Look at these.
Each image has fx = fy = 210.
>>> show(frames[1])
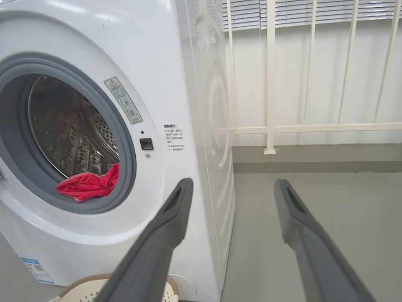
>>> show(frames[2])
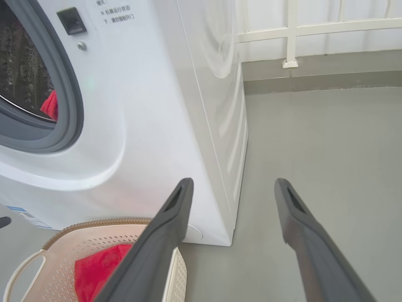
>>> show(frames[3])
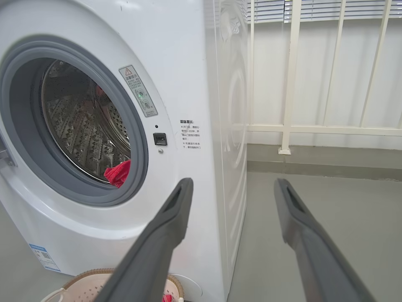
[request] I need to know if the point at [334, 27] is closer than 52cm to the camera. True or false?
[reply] false
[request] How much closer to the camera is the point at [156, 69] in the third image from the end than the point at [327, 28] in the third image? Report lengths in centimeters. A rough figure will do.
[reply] 56cm
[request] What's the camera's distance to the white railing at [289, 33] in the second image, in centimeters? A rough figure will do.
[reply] 79cm
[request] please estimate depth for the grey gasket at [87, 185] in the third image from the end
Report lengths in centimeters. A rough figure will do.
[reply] 54cm
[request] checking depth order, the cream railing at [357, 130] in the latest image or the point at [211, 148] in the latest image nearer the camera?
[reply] the point at [211, 148] in the latest image
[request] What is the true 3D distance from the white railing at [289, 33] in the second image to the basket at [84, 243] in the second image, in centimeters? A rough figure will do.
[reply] 96cm
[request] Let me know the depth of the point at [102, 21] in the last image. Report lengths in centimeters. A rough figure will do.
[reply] 29cm
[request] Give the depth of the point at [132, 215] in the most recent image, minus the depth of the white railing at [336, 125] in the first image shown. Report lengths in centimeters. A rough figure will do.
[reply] -54cm
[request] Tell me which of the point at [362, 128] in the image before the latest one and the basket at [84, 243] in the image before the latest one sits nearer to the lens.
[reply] the basket at [84, 243] in the image before the latest one
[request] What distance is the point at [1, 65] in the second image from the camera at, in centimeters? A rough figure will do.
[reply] 46cm
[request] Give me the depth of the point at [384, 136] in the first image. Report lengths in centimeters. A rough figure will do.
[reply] 106cm
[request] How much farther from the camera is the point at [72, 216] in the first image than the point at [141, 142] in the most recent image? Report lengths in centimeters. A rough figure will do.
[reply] 14cm
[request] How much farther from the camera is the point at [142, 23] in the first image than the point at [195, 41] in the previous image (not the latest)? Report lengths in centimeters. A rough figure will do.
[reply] 6cm
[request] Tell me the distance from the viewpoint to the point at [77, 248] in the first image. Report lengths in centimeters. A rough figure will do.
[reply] 52cm
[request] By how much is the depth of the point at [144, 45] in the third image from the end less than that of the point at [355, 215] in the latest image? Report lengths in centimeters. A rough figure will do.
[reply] 40cm
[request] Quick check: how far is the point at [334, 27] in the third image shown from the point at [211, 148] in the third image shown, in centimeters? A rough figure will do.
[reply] 98cm
